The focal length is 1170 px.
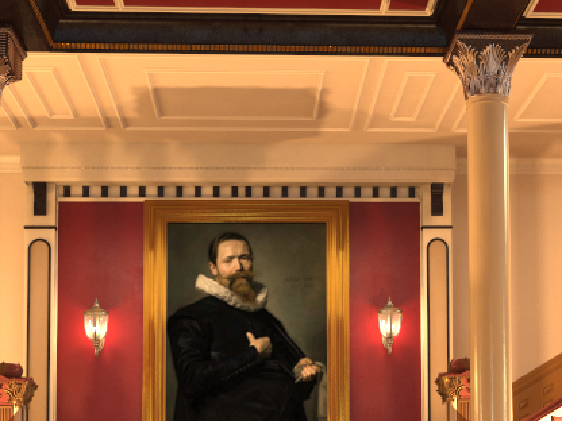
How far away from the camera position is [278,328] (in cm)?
1457

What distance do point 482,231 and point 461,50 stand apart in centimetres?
153

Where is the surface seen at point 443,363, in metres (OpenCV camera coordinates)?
(2.04, 1.89, 14.41)

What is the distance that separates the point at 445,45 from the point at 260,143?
4423mm

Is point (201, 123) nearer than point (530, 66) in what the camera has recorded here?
No

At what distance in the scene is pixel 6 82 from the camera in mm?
10267

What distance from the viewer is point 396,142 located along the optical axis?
1468 centimetres

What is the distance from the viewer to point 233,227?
1486cm

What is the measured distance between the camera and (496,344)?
31.6 feet

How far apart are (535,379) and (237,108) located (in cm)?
513

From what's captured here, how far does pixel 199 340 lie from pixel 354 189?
272cm

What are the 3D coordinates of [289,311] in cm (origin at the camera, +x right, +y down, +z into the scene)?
(12, 125, 1463)

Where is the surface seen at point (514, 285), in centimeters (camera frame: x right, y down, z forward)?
(300, 95, 1503)

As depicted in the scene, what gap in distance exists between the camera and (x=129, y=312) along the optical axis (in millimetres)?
14601

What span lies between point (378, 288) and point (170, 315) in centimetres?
260

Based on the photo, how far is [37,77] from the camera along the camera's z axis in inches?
492

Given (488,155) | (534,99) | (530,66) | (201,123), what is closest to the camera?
(488,155)

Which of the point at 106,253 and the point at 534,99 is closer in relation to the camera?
the point at 534,99

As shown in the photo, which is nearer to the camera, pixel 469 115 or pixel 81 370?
pixel 469 115

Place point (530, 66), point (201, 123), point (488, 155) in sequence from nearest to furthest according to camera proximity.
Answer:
point (488, 155)
point (530, 66)
point (201, 123)

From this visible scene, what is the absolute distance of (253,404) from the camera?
1435cm

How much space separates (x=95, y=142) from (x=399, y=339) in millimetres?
4428

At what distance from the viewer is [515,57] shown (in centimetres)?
1017
